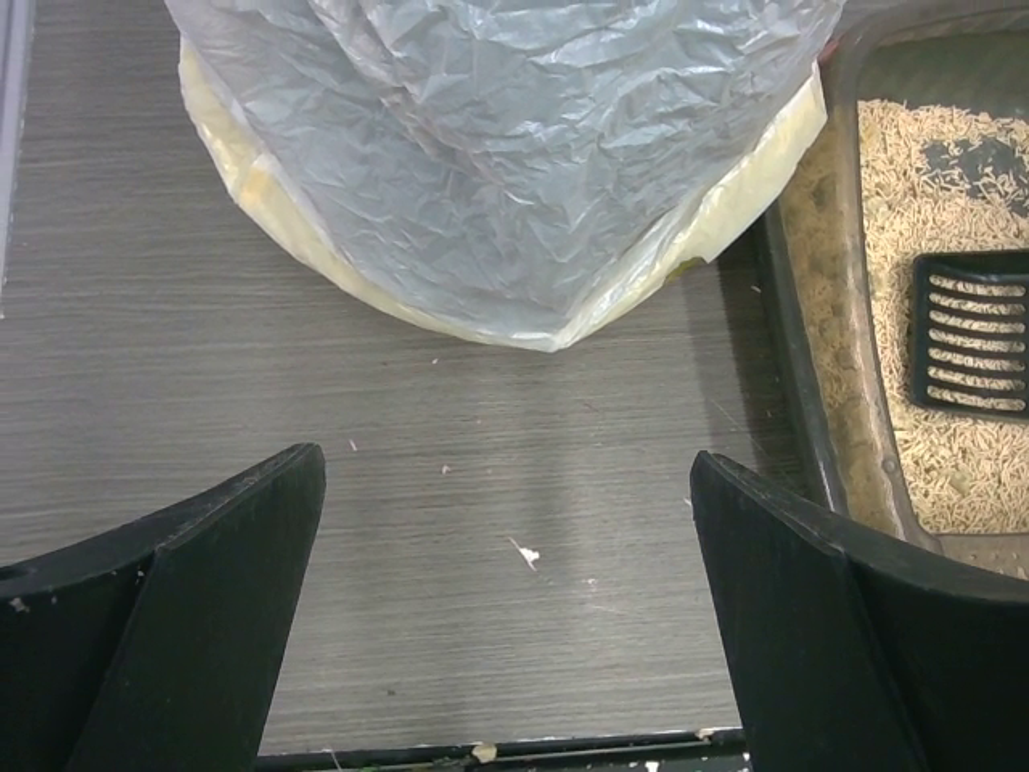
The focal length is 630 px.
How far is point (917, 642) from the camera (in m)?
0.067
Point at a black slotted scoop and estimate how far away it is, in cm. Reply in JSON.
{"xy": [970, 338], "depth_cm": 36.7}
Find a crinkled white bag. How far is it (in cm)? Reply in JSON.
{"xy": [499, 169], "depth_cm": 16.9}
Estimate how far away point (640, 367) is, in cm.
38.2
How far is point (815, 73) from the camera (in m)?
0.268
